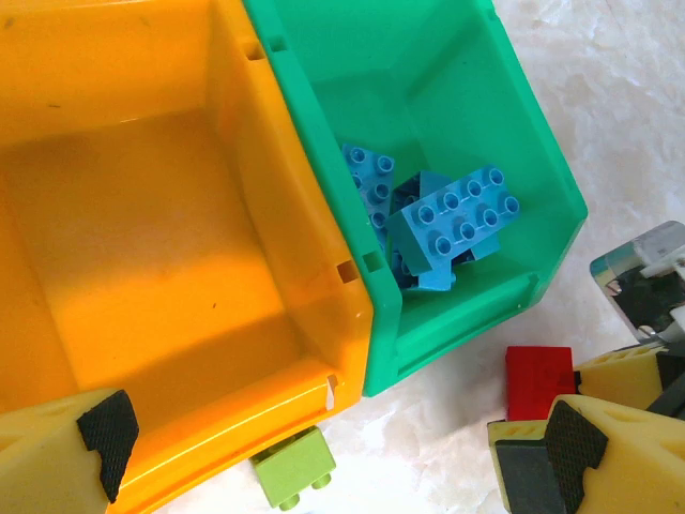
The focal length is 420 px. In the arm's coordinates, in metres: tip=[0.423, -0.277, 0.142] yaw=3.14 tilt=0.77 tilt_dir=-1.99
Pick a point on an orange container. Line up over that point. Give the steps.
Orange container: pixel (305, 214)
Spot straight below the gripper: (260, 390)
Error right in the image: about 0.005 m
Error up in the image: about 0.063 m
Image right, in the arm's axes = (cos(yaw), sin(yaw)) = (cos(3.14), sin(3.14)) = (-1.000, 0.002)
Image up, in the arm's axes = (-sin(yaw), cos(yaw)) = (-0.002, -1.000)
Move = error right * image right + error up * image up = 0.005 * (-1.000, 0.002) + 0.063 * (-0.002, -1.000) = (-0.005, -0.063) m
New position = tip + move = (0.423, -0.277) + (-0.005, -0.063) = (0.418, -0.340) m
Length of the move = sqrt((-0.005)^2 + (-0.063)^2) = 0.063 m
Lined up before the move (within 0.02 m)? 0.063 >= 0.02, so no
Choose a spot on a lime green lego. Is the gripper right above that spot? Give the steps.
Lime green lego: pixel (294, 466)
Spot straight below the gripper: (260, 390)
Error right in the image: about 0.017 m
Error up in the image: about -0.031 m
Image right, in the arm's axes = (cos(yaw), sin(yaw)) = (cos(3.14), sin(3.14)) = (-1.000, 0.002)
Image up, in the arm's axes = (-sin(yaw), cos(yaw)) = (-0.002, -1.000)
Move = error right * image right + error up * image up = 0.017 * (-1.000, 0.002) + (-0.031) * (-0.002, -1.000) = (-0.017, 0.031) m
New position = tip + move = (0.423, -0.277) + (-0.017, 0.031) = (0.406, -0.246) m
Length of the move = sqrt((-0.017)^2 + 0.031^2) = 0.035 m
Lined up (within 0.02 m)? 0.035 >= 0.02, so no
